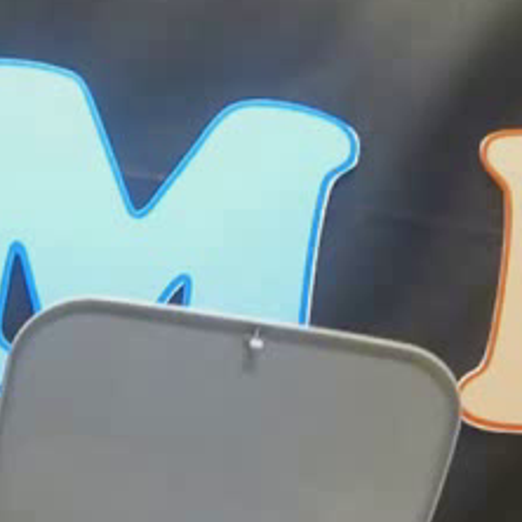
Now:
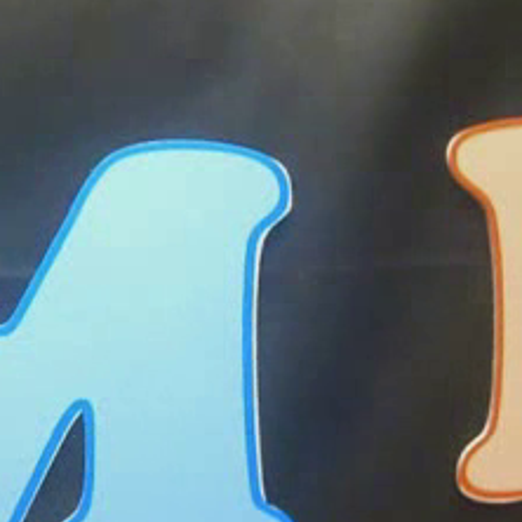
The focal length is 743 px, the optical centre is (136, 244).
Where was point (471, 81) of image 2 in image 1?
[513, 94]
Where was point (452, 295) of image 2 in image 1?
[467, 247]
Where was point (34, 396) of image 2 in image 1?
[151, 266]
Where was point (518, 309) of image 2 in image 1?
[518, 268]
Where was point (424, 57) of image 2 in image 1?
[477, 71]
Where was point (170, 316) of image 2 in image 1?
[258, 224]
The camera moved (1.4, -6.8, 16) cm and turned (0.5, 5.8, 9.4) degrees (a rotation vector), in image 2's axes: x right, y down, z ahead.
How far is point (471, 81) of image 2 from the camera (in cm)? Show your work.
Match in image 1: (513, 94)
Lens distortion: too large to triangulate
Depth by eye ~ 45.9 cm
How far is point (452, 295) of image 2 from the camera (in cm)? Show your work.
Match in image 1: (467, 247)
Lens distortion: too large to triangulate
Depth by eye ~ 43.8 cm
